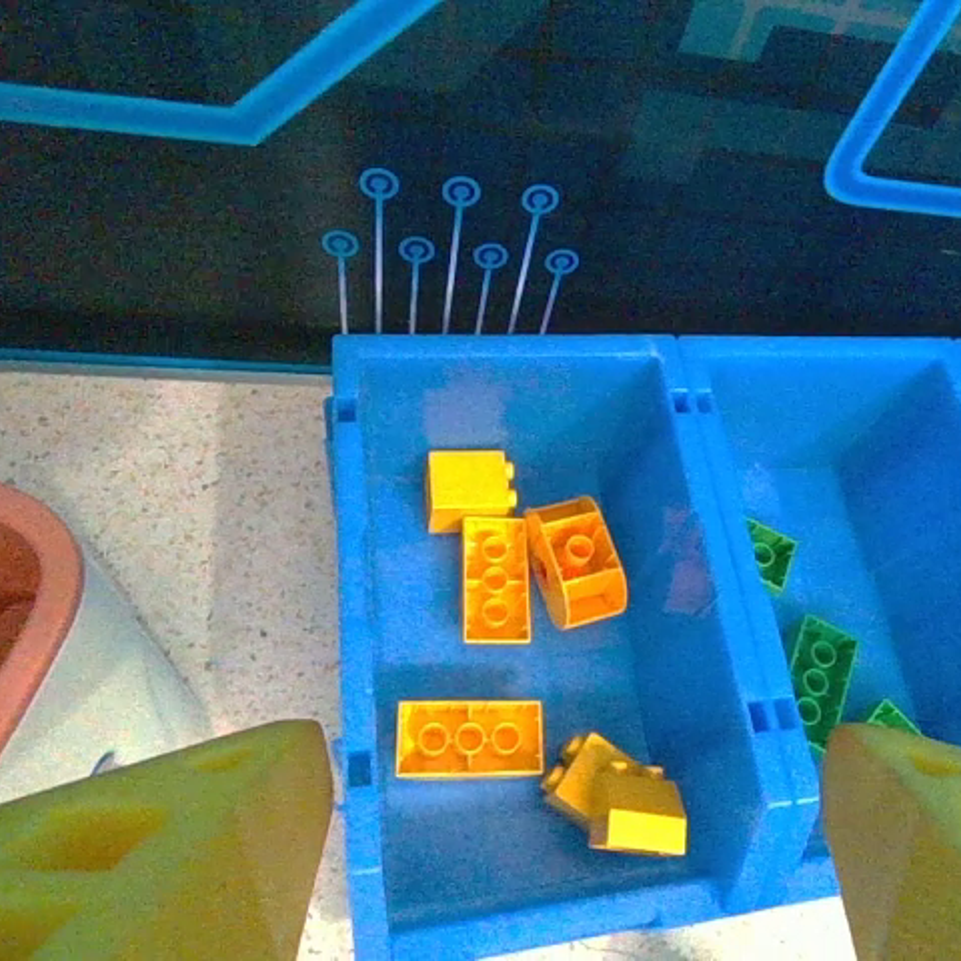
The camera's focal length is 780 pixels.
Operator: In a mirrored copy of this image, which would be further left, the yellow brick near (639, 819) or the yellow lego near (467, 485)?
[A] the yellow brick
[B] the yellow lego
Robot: [A]
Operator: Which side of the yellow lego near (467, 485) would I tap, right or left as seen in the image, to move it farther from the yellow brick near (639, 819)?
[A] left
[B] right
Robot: [B]
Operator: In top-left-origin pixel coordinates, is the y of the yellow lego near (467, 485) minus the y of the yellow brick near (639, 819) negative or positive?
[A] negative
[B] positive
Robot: [A]
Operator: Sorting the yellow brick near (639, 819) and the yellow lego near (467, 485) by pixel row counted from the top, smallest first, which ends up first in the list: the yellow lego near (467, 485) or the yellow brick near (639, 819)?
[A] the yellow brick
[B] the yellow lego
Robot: [B]
